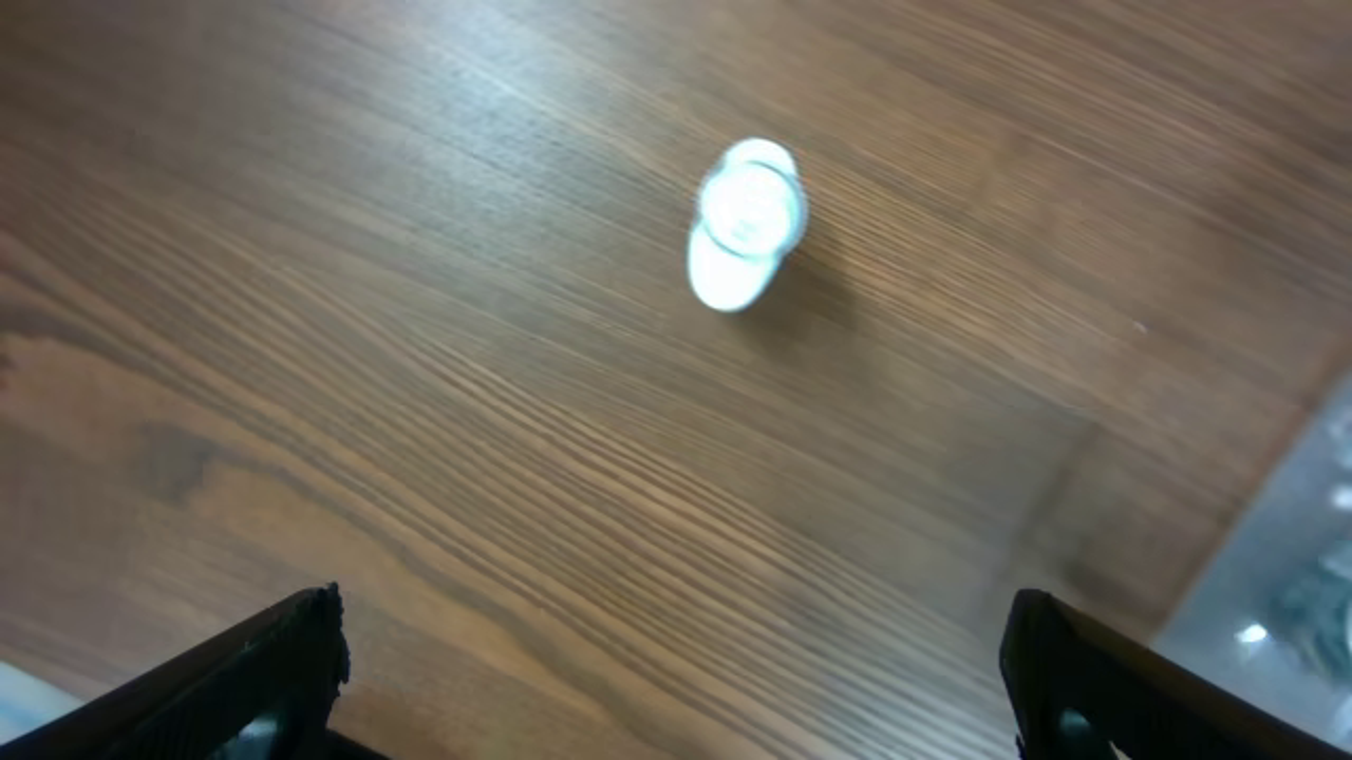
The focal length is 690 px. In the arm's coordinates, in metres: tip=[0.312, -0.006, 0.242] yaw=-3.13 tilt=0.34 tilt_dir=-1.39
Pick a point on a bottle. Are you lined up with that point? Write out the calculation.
Bottle: pixel (744, 220)
Spot straight below the gripper: (705, 387)
Gap right in the picture ≈ 0.014 m
Gap up in the picture ≈ 0.071 m
Picture right, in the arm's axes = (cos(yaw), sin(yaw)) = (cos(-3.13), sin(-3.13)) = (-1.000, -0.012)
Picture up, in the arm's axes = (-sin(yaw), cos(yaw)) = (0.012, -1.000)
Move = gap right × picture right + gap up × picture up = 0.014 × (-1.000, -0.012) + 0.071 × (0.012, -1.000) = (-0.013, -0.071) m
Goal = tip + move = (0.312, -0.006) + (-0.013, -0.071) = (0.299, -0.077) m
Distance to move = √((-0.013)² + (-0.071)²) = 0.072 m
Lined up (within 0.02 m)? 0.072 ≥ 0.02, so no
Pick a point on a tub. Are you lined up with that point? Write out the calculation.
Tub: pixel (1300, 571)
Spot straight below the gripper: (705, 387)
Gap right in the picture ≈ 0.302 m
Gap up in the picture ≈ -0.088 m
Picture right, in the arm's axes = (cos(yaw), sin(yaw)) = (cos(-3.13), sin(-3.13)) = (-1.000, -0.012)
Picture up, in the arm's axes = (-sin(yaw), cos(yaw)) = (0.012, -1.000)
Move = gap right × picture right + gap up × picture up = 0.302 × (-1.000, -0.012) + (-0.088) × (0.012, -1.000) = (-0.303, 0.084) m
Goal = tip + move = (0.312, -0.006) + (-0.303, 0.084) = (0.009, 0.078) m
Distance to move = √((-0.303)² + 0.084²) = 0.314 m
Lined up (within 0.02 m)? 0.314 ≥ 0.02, so no
